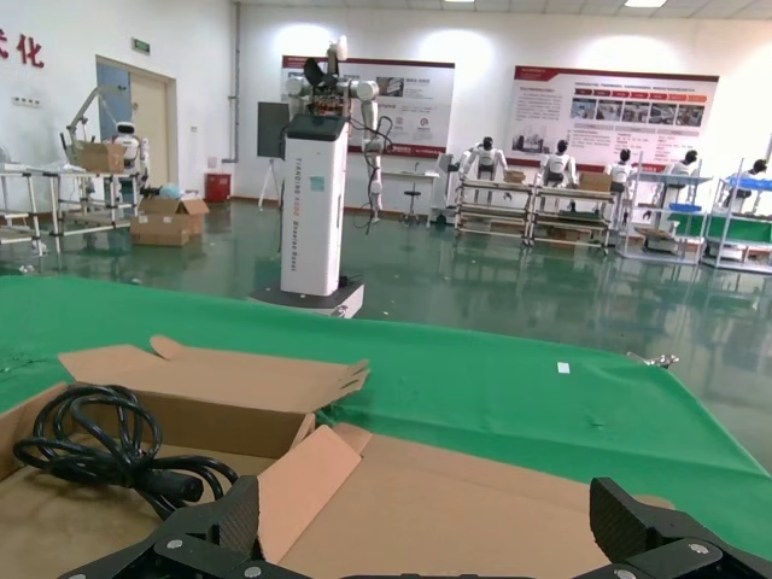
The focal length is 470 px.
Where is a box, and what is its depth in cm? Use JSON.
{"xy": [591, 181], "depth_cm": 583.1}
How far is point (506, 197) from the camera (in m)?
6.15
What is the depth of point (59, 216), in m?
4.54
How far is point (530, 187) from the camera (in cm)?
580.0
